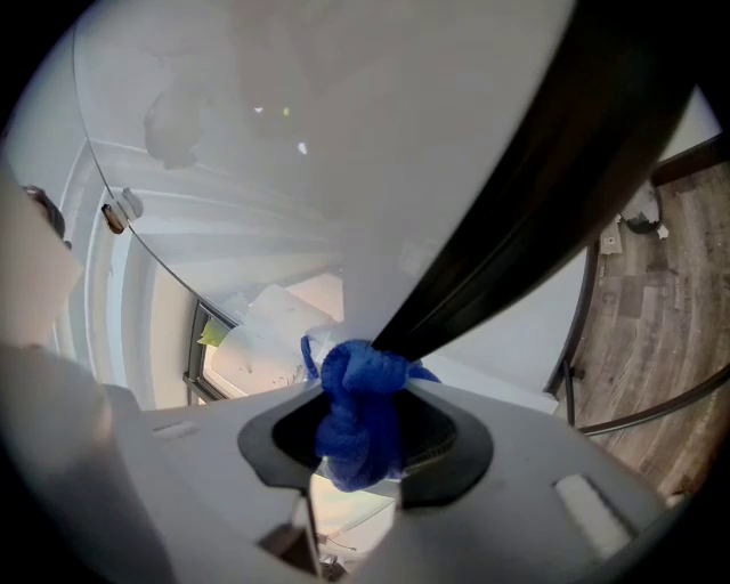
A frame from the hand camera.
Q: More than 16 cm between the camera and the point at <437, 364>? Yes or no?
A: yes
